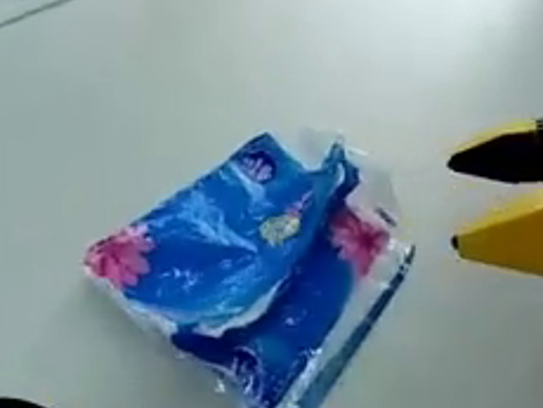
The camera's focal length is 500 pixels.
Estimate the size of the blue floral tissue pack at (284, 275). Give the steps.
Physical size ≈ 10.8 cm
Edges: (189, 185), (359, 346)
Size in pixels = √((359 − 189)² + (346 − 185)²) = 234 px
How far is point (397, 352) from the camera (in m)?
0.211
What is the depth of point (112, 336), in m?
0.197
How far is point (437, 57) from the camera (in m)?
0.383
